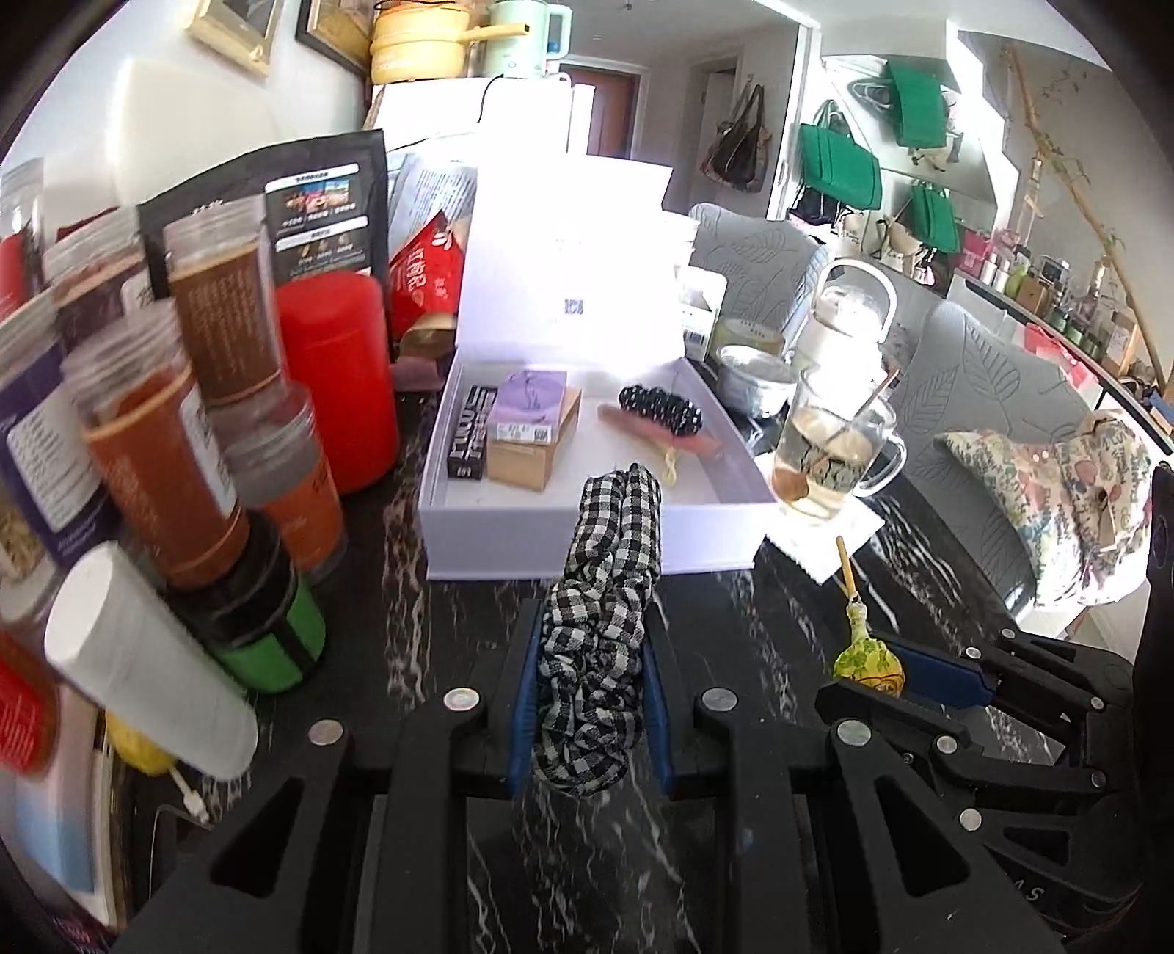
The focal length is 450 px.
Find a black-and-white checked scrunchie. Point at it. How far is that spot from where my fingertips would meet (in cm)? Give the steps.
Where the fingertips would meet: pixel (583, 613), depth ~ 13.1 cm
Black-and-white checked scrunchie: pixel (606, 588), depth ~ 11.0 cm
Ahead = object depth - fingertip depth = 11.0 - 13.1 = -2.1 cm
Right of the fingertips ~ 0.6 cm
Down from the fingertips ~ -1.2 cm
Total distance = sqrt(ahead**2 + right**2 + down**2) = sqrt((-2.1)**2 + 0.6**2 + (-1.2)**2) = 2.5 cm
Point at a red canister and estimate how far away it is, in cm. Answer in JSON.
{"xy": [333, 382], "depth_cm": 25.5}
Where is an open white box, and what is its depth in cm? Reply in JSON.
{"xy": [502, 543], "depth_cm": 25.9}
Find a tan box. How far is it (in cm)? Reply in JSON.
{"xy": [519, 466], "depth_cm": 32.5}
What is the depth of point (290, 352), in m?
0.225
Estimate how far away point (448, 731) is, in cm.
6.9
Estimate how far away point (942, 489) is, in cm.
49.6
